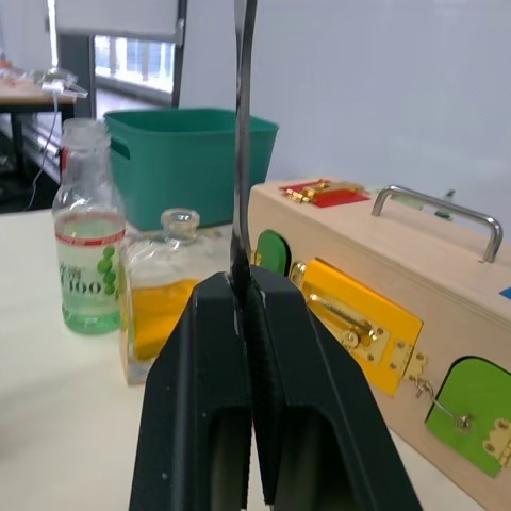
The physical width of the juice bottle comes out to 63 millimeters.
The span of the juice bottle along its longest direction is 199 millimeters.
